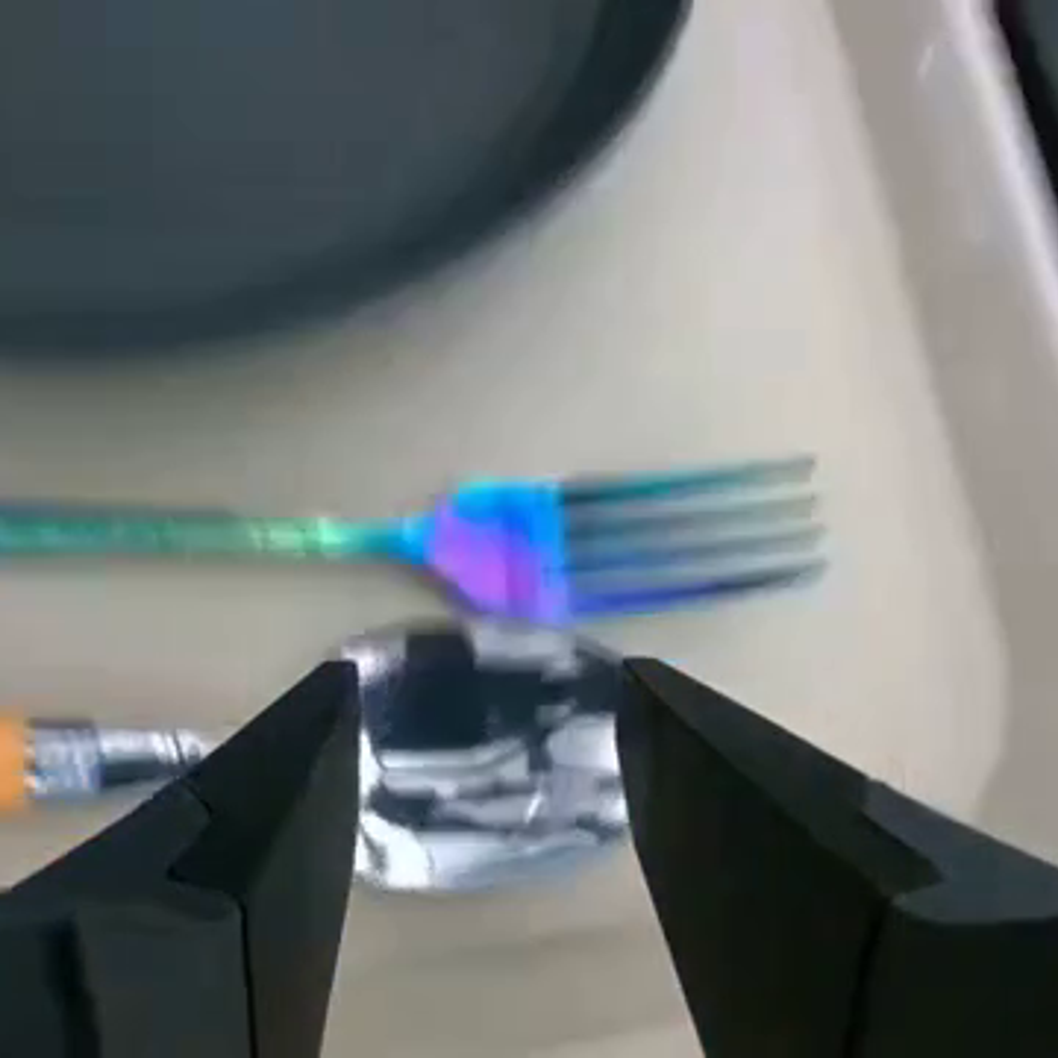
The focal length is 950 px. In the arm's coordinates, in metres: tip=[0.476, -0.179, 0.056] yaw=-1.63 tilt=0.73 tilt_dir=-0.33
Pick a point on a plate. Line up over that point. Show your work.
Plate: at (36, 148)
Where the gripper would land: (387, 746)
Gap right in the picture ≈ -0.067 m
Gap up in the picture ≈ 0.105 m
Picture right, in the arm's axes = (cos(yaw), sin(yaw)) = (cos(-1.63), sin(-1.63)) = (-0.059, -0.998)
Picture up, in the arm's axes = (-sin(yaw), cos(yaw)) = (0.998, -0.059)
Move = gap right * picture right + gap up * picture up = -0.067 * (-0.059, -0.998) + 0.105 * (0.998, -0.059) = (0.109, 0.061) m
Goal = tip + move = (0.476, -0.179) + (0.109, 0.061) = (0.585, -0.118) m
Length of the move = sqrt(0.109^2 + 0.061^2) = 0.125 m
Lined up before the move (within 0.02 m)? 0.125 >= 0.02, so no
